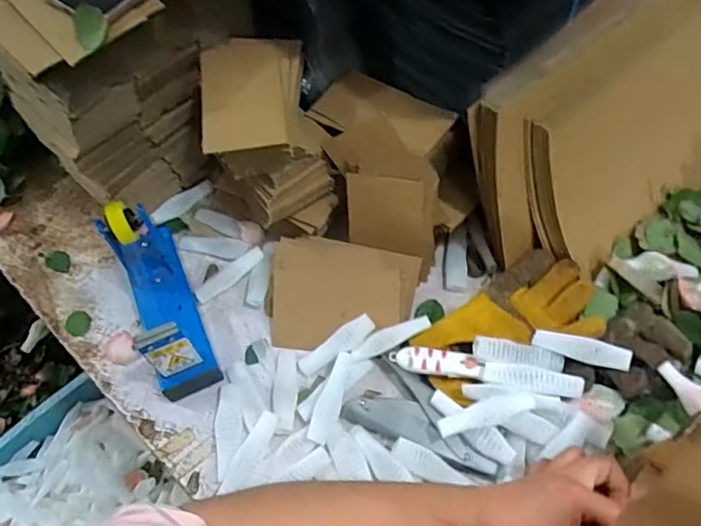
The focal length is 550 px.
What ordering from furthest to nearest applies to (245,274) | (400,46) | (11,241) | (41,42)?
(11,241), (245,274), (400,46), (41,42)

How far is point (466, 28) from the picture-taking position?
48.8cm

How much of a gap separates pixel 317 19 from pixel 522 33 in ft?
0.745

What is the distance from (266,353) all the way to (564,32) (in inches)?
17.45

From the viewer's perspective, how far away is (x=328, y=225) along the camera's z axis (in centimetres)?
64.9

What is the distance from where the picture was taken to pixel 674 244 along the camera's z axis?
0.623 m

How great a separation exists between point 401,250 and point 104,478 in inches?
34.25

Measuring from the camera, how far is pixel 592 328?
1.821 ft

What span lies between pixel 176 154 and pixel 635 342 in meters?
0.561

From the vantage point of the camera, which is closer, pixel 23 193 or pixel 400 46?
pixel 400 46

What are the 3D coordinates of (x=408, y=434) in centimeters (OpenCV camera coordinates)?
(5.6, 16.6, 52.9)

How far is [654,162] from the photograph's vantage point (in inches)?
24.99

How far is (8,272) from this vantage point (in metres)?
0.693

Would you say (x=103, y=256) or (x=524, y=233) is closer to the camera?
(x=524, y=233)

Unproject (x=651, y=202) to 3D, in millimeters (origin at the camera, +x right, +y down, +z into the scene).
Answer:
(351, -71, 637)

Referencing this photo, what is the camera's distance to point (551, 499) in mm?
387

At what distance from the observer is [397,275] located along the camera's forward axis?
586mm

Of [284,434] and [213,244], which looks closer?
[284,434]

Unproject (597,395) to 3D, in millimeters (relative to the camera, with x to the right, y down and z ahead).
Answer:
(239, 128, 528)

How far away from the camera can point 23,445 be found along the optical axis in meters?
1.115

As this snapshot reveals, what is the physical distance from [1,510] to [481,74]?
1.184 meters

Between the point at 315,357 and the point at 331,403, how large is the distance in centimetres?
6.2

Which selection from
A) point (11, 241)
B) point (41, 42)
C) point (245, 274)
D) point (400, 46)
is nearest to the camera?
point (41, 42)
